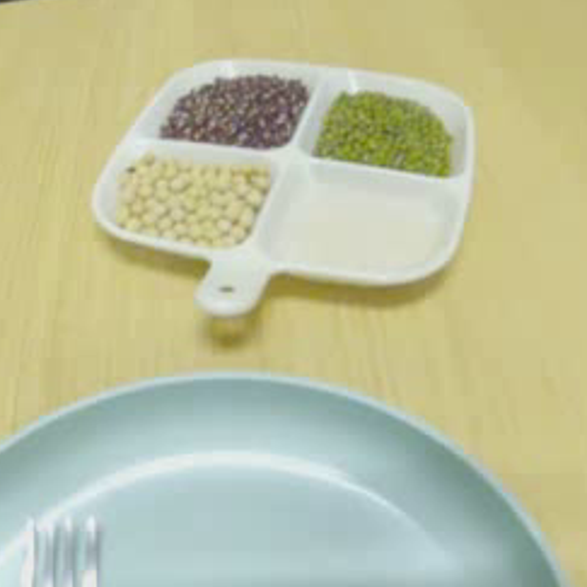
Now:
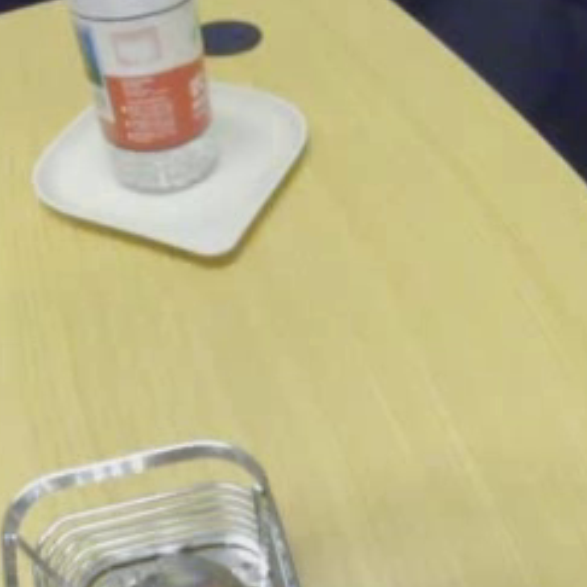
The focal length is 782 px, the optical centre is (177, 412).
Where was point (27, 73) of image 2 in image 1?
[539, 40]
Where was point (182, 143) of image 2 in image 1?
out of view
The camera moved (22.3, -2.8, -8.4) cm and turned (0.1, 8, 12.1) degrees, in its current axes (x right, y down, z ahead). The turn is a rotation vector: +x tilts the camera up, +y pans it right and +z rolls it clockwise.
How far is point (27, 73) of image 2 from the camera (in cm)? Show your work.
Match in image 1: (539, 40)
Lens distortion: too large to triangulate
Estimated depth ≈ 52.5 cm
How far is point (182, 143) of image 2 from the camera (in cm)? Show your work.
Match in image 1: out of view, so can't triangulate
Estimated depth ≈ 37.9 cm
